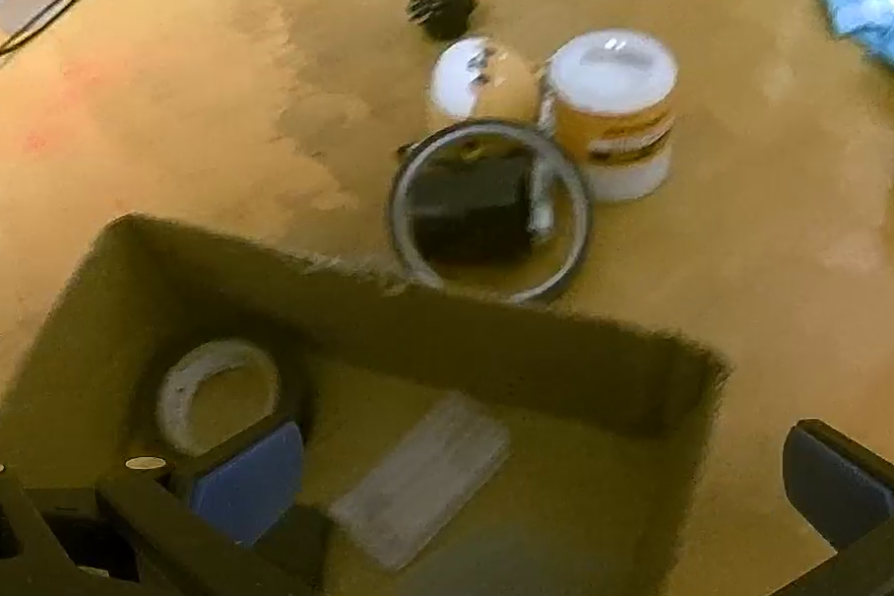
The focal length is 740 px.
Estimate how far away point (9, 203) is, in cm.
38.3
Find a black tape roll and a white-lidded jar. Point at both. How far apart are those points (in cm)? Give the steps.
Black tape roll: at (221, 381), depth ~ 28.8 cm
White-lidded jar: at (619, 125), depth ~ 30.5 cm
Gap across the image ~ 19.9 cm
Depth gap = 30.5 - 28.8 = 1.7 cm
Straight-line distance = sqrt(gap across the image**2 + depth gap**2) = sqrt(19.9**2 + 1.7**2) = 20.0 cm
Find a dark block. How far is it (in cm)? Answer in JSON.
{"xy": [491, 214], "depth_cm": 29.9}
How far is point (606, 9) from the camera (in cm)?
44.5
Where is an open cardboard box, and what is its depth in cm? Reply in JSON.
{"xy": [398, 302], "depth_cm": 24.2}
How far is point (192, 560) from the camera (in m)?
0.066
